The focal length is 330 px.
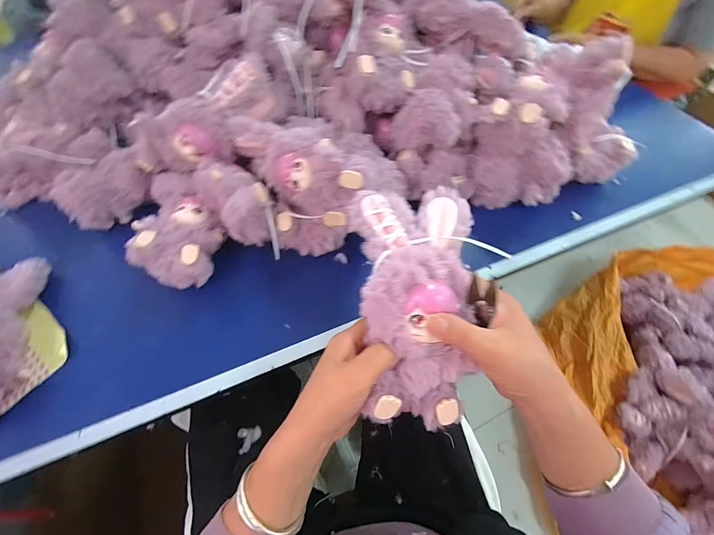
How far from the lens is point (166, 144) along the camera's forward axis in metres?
0.458

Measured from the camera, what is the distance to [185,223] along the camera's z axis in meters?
0.442

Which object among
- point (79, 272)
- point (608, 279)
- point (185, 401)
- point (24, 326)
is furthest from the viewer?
point (608, 279)

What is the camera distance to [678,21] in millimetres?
726

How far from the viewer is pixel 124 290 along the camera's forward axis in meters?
0.482

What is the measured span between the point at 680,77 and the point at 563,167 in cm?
69.1

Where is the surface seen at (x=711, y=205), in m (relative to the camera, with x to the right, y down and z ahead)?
(1.253, -0.218, 1.162)

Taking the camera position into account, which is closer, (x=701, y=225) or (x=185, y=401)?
(x=185, y=401)

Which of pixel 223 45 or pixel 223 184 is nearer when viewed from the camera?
pixel 223 184

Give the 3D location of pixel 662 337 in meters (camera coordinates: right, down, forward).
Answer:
(0.755, 0.172, 0.813)

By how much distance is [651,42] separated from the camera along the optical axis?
2.543 feet

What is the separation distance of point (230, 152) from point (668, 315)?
41.43 inches

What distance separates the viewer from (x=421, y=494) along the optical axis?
16.98 inches

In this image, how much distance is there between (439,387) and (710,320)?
97.4 centimetres

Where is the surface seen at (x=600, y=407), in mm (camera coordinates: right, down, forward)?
(572, 329, 773)

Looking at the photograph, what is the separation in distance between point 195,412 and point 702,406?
0.975 meters

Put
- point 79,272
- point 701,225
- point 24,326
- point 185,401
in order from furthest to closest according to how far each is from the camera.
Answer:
point 701,225, point 79,272, point 24,326, point 185,401

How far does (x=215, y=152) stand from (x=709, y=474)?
1.098m

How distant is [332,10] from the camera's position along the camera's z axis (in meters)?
0.450

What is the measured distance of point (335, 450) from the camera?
2.705ft

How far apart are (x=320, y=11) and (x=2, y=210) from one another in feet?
1.957

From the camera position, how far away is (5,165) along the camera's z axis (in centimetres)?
51.8

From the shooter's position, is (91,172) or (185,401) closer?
(185,401)
